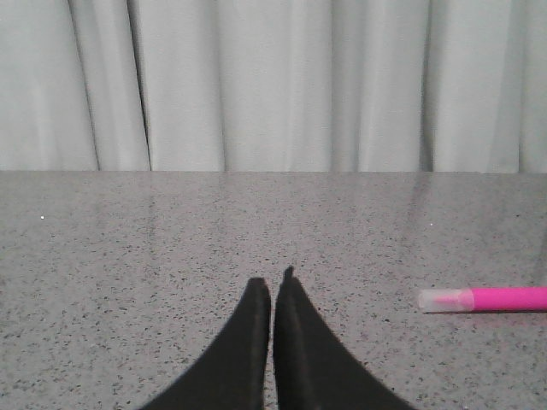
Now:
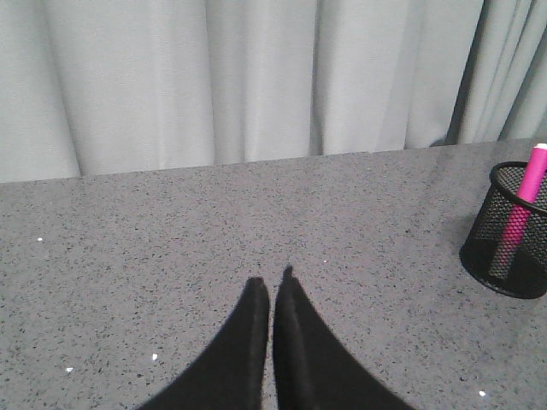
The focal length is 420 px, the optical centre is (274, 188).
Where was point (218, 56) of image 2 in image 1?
[340, 76]
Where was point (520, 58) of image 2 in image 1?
out of view
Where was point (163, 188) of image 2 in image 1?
[289, 175]
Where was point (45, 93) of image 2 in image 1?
[212, 98]
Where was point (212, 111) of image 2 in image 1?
[332, 120]
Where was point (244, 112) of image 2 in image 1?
[359, 123]
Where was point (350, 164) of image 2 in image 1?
[460, 173]
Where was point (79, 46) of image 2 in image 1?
[239, 67]
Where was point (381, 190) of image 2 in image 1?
[491, 188]
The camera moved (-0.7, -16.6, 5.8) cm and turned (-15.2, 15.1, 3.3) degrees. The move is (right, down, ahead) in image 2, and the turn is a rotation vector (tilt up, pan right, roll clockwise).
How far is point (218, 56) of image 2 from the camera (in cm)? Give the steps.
In image 1: (340, 76)
Lens distortion: small
Corrected for the turn = (340, 76) rotated by (15.2, -15.1, -3.3) degrees = (218, -56)
Disparity in y = -56 − 56 = -112 px
Pixels from centre = -56 − 188 = -244 px
Depth = (focal length × move down − pixels from centre × move ahead) / disparity = (420 × (-16.6) − (-244) × 5.8) / (-112) = (-6972 − (-1415.2)) / (-112) = -5556.8 / (-112) = 49.6 cm
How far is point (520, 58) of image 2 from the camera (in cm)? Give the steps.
In image 1: out of view, so can't triangulate
Estimated depth ≈ 61.9 cm
